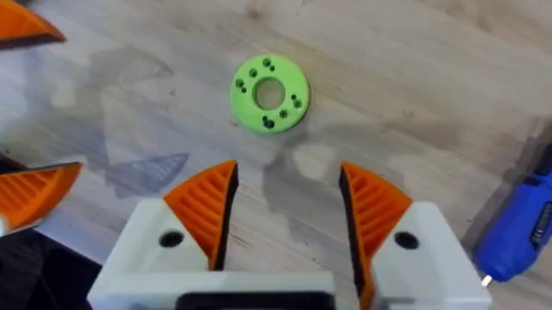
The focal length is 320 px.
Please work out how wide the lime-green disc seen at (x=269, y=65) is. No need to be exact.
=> roughly 9 cm
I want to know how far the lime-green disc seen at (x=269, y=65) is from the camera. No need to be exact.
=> roughly 36 cm
